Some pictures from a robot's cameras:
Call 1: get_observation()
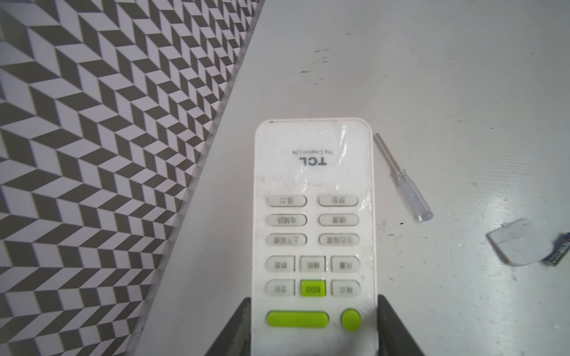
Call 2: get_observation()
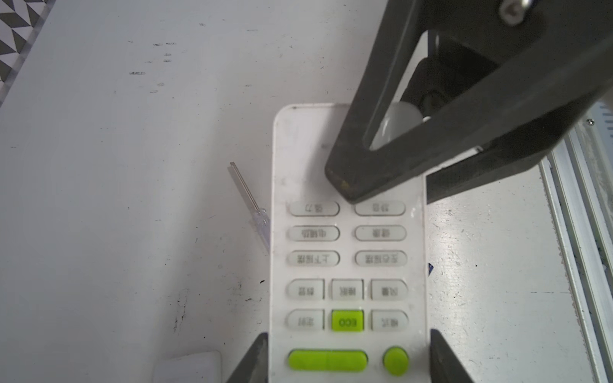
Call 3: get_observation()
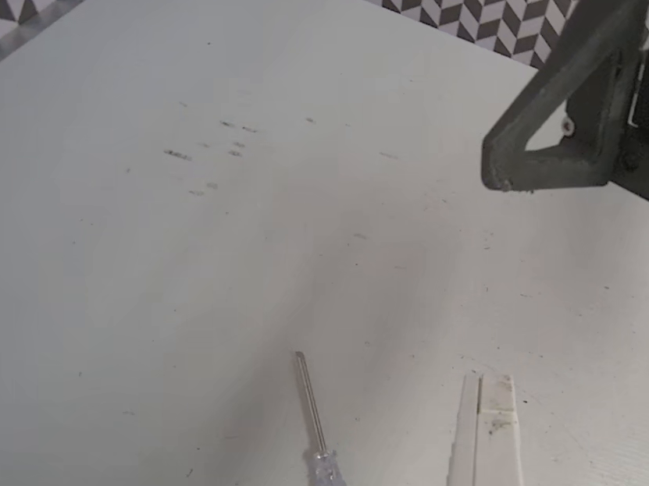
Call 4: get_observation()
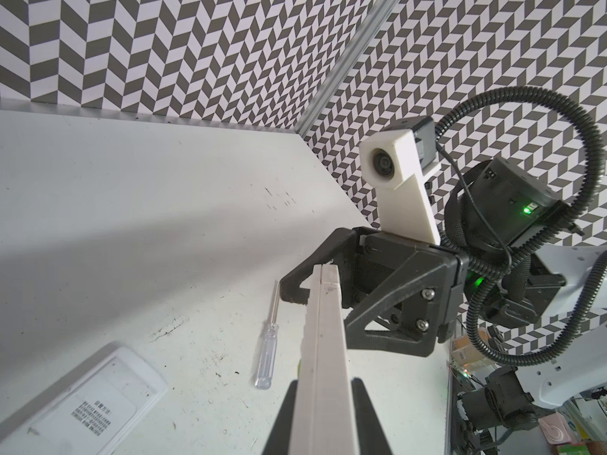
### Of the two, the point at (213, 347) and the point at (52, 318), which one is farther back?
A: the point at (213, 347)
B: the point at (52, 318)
A

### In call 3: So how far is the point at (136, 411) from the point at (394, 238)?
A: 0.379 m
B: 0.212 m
B

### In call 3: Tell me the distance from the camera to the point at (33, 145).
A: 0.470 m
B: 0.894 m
A

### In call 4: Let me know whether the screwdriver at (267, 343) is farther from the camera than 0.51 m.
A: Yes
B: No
B

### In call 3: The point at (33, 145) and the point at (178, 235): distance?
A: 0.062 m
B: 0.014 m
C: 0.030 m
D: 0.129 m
D

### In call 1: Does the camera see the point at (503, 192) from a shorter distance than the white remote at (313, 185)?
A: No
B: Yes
A

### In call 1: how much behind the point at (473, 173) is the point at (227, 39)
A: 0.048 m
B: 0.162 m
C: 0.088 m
B

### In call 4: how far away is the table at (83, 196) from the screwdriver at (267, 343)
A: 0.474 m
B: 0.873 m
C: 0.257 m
C

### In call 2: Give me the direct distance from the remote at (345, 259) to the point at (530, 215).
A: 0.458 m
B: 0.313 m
B

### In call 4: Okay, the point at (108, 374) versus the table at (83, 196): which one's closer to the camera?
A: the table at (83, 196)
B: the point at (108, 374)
B

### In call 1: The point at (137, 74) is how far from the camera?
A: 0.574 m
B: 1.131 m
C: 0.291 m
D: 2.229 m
C

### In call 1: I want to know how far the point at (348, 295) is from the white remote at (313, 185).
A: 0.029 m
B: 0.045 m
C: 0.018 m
B

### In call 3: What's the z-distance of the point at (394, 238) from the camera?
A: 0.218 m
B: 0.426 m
B

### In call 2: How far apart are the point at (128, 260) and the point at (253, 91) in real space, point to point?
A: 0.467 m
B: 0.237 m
B

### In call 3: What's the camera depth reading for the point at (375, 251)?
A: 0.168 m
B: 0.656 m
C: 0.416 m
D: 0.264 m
C

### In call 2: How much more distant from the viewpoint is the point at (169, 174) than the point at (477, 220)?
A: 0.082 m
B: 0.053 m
B

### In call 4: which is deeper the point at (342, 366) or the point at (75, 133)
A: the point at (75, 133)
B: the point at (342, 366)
A

